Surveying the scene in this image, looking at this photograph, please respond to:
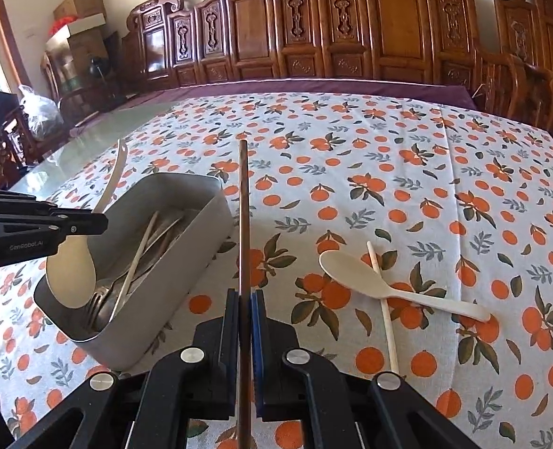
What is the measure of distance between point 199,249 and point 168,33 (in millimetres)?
1732

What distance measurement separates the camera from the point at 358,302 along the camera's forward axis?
22.2 cm

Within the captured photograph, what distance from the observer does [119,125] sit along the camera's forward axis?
29.27 inches

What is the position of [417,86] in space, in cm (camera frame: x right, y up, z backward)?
(56.2, 53.1, -94.7)

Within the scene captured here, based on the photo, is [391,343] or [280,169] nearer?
[391,343]

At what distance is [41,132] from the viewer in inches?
52.75

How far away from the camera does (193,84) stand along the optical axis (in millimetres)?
1496

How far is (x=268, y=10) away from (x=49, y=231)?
142.4 cm

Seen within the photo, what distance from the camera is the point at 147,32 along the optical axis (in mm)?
1439

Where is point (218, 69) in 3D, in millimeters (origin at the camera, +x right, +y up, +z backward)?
(-292, 840, -1385)

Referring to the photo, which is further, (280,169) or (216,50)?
(216,50)

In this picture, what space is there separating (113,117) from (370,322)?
1.016 m

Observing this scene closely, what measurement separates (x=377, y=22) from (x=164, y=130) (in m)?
1.000

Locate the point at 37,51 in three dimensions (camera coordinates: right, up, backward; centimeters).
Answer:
(-175.5, 135.4, -133.0)

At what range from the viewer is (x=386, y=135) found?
433 millimetres

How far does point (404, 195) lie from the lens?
31.4 centimetres

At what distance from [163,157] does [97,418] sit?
49.8 cm

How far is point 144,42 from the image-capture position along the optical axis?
1486mm

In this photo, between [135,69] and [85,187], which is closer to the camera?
[85,187]

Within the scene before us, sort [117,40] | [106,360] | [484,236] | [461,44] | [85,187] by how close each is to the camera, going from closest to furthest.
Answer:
1. [106,360]
2. [484,236]
3. [85,187]
4. [461,44]
5. [117,40]

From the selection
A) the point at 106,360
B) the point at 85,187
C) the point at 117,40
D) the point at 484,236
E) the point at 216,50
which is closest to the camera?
the point at 106,360

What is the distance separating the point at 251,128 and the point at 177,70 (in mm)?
1344

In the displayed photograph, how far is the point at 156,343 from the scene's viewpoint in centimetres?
21.3
